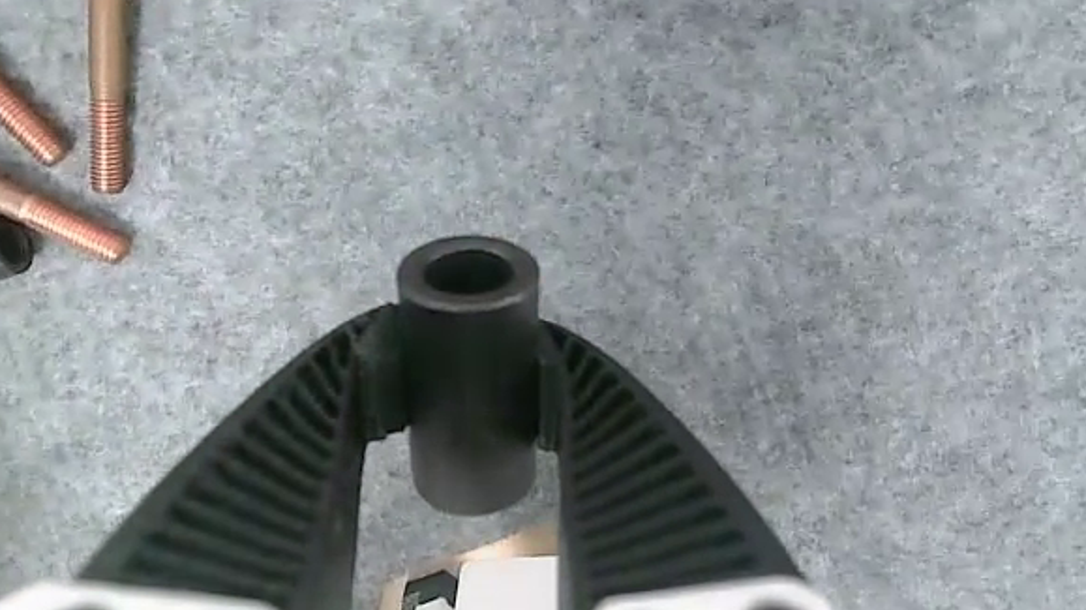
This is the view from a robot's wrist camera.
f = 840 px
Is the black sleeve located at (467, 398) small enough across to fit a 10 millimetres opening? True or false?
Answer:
False.
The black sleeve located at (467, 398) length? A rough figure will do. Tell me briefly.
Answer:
The longest measurement of the black sleeve located at (467, 398) is around 43 millimetres.
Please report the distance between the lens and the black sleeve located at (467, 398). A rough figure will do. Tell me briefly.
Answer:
The black sleeve located at (467, 398) sits 119 millimetres from the camera.
